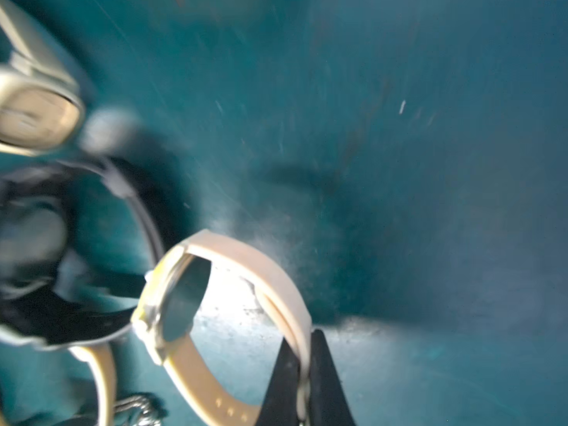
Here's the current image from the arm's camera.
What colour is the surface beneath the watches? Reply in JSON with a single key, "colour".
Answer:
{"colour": "teal"}
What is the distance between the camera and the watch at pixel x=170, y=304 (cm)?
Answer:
8.8 centimetres
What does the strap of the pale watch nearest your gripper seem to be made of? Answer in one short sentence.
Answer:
It seems to be made of rubber or soft plastic.
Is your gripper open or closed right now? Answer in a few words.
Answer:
Closed, or nearly so.
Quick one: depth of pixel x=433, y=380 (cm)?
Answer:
12.7 centimetres
